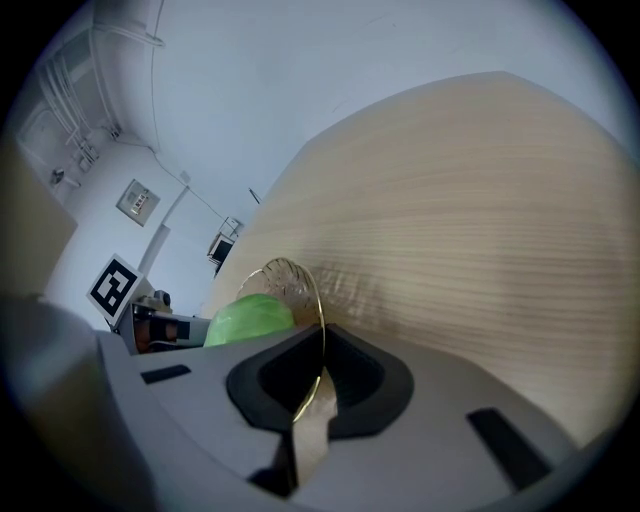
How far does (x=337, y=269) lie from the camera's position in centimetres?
17.7

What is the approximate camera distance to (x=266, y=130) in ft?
2.533

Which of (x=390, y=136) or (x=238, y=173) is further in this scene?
(x=238, y=173)

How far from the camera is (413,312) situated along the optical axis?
10.5 cm

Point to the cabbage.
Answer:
(250, 316)

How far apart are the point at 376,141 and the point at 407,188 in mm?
196

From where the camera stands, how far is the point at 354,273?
16.0cm

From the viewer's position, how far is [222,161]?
44.42 inches

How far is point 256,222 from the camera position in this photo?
494 millimetres

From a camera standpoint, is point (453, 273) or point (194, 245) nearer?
point (453, 273)

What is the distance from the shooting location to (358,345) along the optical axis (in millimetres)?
78

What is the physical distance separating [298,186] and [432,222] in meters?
0.370

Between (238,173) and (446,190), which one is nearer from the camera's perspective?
(446,190)

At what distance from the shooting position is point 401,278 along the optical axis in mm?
125

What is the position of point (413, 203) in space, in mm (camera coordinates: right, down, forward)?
(104, -58, 152)

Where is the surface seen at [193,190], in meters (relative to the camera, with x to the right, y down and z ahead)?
(-1.866, -0.924, 1.698)

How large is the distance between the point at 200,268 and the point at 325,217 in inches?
97.31

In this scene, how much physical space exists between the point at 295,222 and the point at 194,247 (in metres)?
2.352
